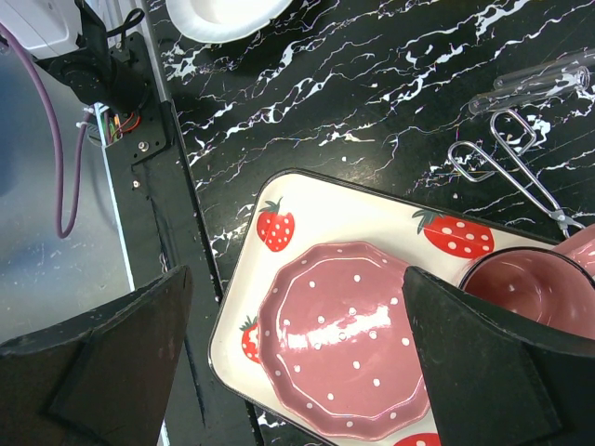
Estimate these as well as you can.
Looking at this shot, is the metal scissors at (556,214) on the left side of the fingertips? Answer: no
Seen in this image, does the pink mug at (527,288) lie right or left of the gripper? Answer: right
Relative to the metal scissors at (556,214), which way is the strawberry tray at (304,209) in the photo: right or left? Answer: left
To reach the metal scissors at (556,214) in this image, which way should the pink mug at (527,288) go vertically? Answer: up
